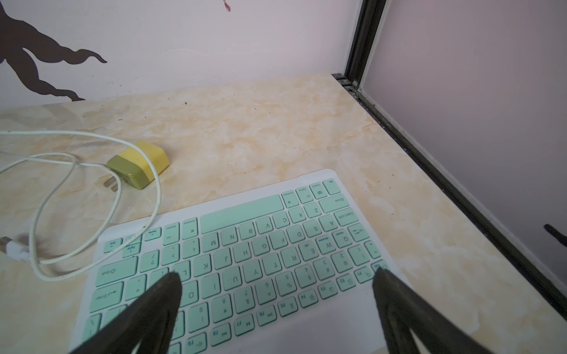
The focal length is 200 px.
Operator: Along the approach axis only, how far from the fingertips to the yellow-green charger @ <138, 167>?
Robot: 13.4 cm
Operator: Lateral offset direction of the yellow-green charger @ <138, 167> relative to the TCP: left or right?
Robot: Left
